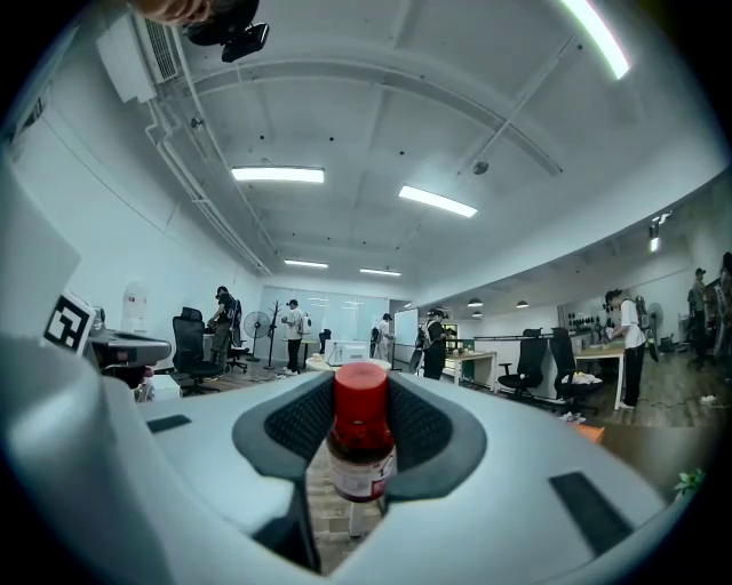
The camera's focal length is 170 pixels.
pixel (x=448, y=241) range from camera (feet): 14.5
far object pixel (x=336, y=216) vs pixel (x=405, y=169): pixel (x=336, y=216)
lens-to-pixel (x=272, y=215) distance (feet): 12.5
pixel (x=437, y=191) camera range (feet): 9.3
